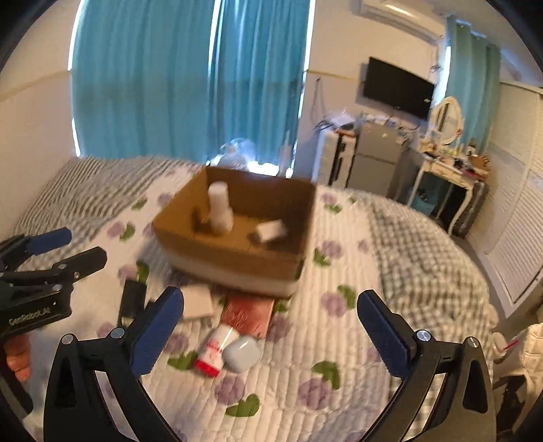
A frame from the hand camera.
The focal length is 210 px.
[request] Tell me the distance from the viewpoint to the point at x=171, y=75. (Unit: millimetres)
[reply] 1116 mm.
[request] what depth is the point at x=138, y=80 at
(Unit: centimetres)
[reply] 86.1 cm.
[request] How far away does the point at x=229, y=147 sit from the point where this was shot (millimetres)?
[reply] 1566 mm.
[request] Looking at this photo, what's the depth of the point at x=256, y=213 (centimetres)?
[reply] 44.5 cm.
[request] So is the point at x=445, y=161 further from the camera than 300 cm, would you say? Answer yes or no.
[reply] No.
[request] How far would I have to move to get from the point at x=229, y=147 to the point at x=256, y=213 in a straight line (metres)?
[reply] 1.313 m.
